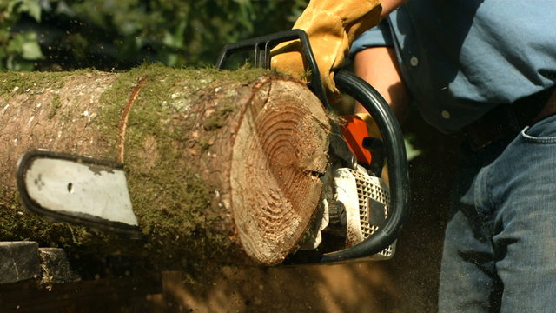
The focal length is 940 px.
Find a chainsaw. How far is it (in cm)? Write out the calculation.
Pixel: (344, 179)
Edges: (17, 183), (407, 169)
Span in pixels = √((407 - 17)² + (183 - 169)²) = 390 px
Physical span ≈ 51.8 cm
Depth = focal length · physical span / span in pixels = 940 · 51.8 / 390 = 124.9 cm
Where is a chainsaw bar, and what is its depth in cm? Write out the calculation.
Pixel: (76, 190)
Edges: (17, 169), (136, 218)
Span in pixels = √((136 - 17)² + (218 - 169)²) = 129 px
Physical span ≈ 14.6 cm
Depth = focal length · physical span / span in pixels = 940 · 14.6 / 129 = 106.4 cm
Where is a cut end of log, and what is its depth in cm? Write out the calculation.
Pixel: (278, 168)
Edges: (266, 263), (288, 81)
Span in pixels = √((288 - 266)² + (263 - 81)²) = 183 px
Physical span ≈ 22.4 cm
Depth = focal length · physical span / span in pixels = 940 · 22.4 / 183 = 115.1 cm
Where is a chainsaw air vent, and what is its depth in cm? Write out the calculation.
Pixel: (373, 206)
Edges: (364, 172), (384, 257)
Span in pixels = √((384 - 364)² + (257 - 172)²) = 87 px
Physical span ≈ 12.1 cm
Depth = focal length · physical span / span in pixels = 940 · 12.1 / 87 = 130.7 cm
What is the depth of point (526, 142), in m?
1.385
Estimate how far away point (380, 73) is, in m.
1.611
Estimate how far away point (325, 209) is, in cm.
123.6
